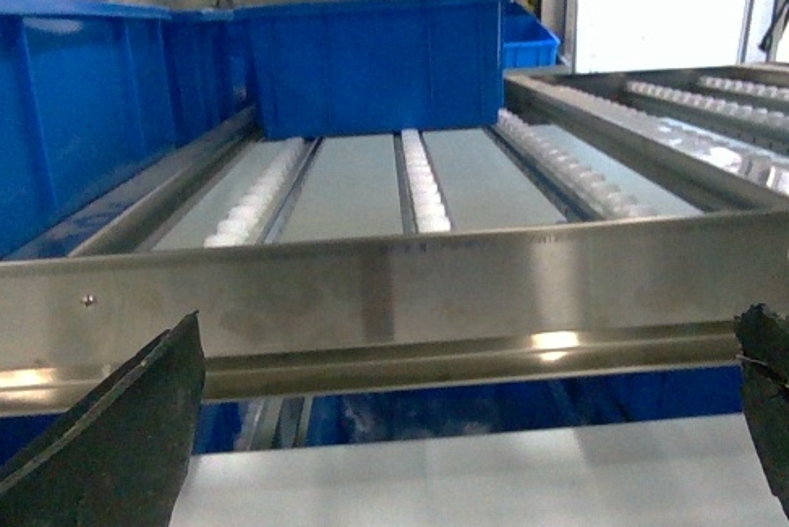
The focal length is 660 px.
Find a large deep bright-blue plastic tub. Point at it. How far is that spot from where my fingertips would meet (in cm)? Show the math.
Where the fingertips would meet: at (465, 354), depth ≈ 10.0 cm
Large deep bright-blue plastic tub: at (410, 62), depth ≈ 83.7 cm
Forward = object depth − fingertip depth = 83.7 − 10.0 = 73.7 cm
Right of the fingertips ≈ -0.6 cm
Down from the fingertips ≈ -20.6 cm
Distance = √(forward² + right² + down²) = √(73.7² + (-0.6)² + (-20.6)²) = 76.5 cm
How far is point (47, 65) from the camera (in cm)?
48.8
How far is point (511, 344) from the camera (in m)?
0.391
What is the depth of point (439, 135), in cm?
87.7
